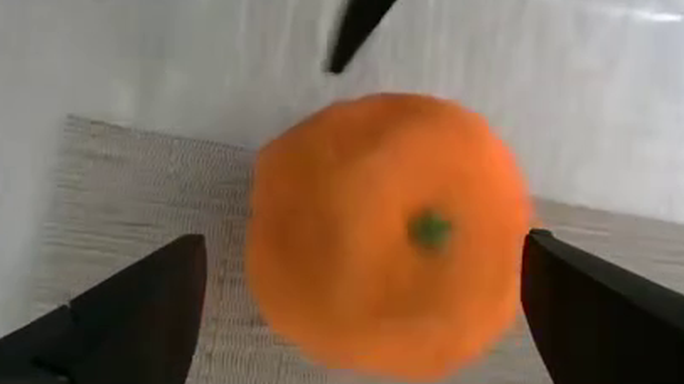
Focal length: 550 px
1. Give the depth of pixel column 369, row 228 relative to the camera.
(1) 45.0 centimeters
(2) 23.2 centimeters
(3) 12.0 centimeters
3
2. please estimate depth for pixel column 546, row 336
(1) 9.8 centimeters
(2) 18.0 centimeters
1
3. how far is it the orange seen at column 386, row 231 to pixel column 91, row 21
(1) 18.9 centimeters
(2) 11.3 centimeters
2
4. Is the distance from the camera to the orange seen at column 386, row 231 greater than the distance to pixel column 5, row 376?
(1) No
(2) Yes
2
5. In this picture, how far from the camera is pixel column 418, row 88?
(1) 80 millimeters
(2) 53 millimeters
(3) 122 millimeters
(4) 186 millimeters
4
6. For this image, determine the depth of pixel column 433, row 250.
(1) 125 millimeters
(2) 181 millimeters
1
